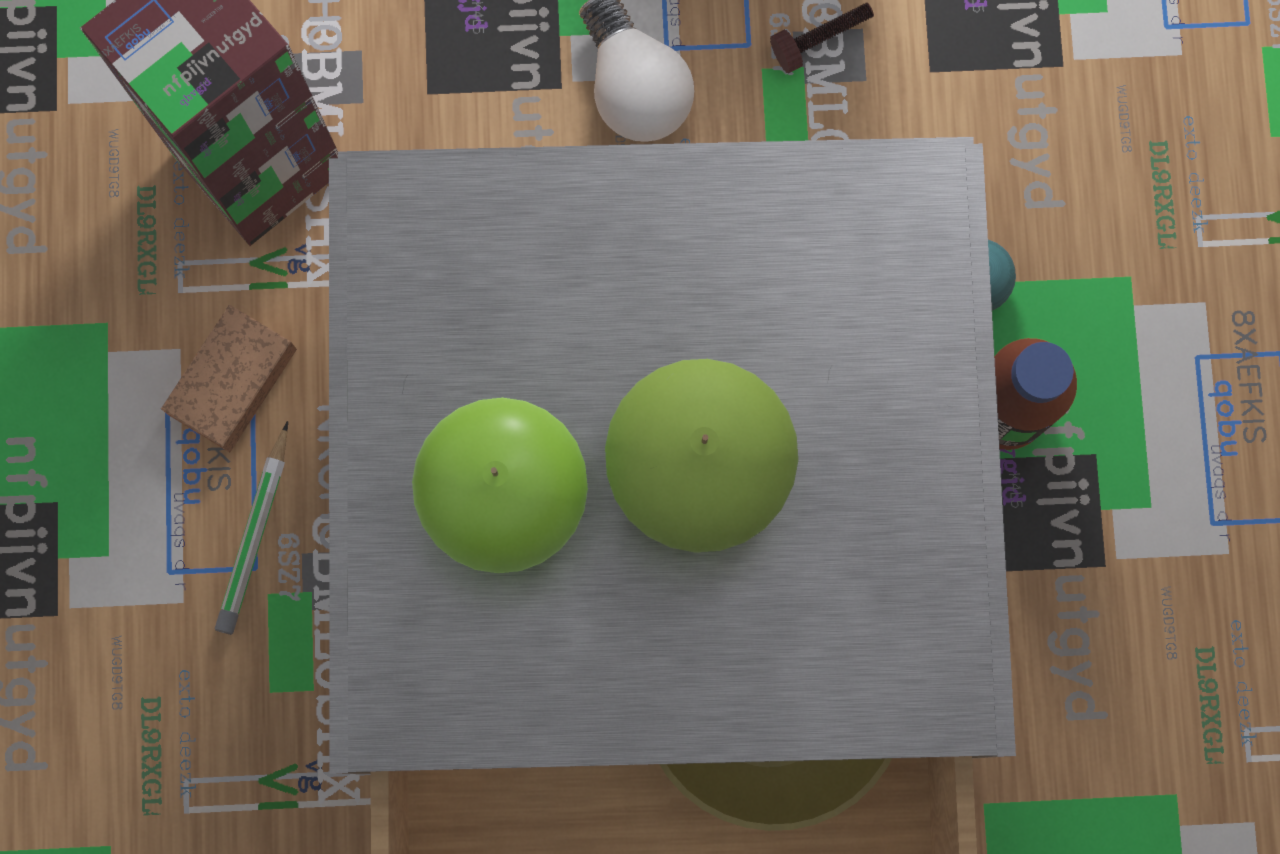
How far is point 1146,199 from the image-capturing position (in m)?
1.227

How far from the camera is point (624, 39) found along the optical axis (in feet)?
3.916

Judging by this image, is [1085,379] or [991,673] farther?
[1085,379]

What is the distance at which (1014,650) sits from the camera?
3.880 ft

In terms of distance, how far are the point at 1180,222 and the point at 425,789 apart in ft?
1.797

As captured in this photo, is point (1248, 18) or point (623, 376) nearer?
point (623, 376)

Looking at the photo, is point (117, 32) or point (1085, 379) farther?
point (1085, 379)

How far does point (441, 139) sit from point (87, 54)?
215 mm

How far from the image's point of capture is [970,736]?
36.46 inches

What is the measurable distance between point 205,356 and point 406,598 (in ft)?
1.014

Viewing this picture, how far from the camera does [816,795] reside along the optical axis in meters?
1.019

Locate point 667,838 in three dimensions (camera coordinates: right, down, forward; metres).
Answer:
(0.014, 0.202, 1.034)

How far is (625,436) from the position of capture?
0.883 m

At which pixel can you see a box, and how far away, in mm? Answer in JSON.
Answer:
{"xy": [221, 102], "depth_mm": 1019}

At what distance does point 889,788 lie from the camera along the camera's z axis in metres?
1.039

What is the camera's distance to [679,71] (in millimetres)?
1187

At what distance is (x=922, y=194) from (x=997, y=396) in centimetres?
18.9

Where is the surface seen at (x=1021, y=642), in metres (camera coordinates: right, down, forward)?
(0.214, 0.121, 1.184)
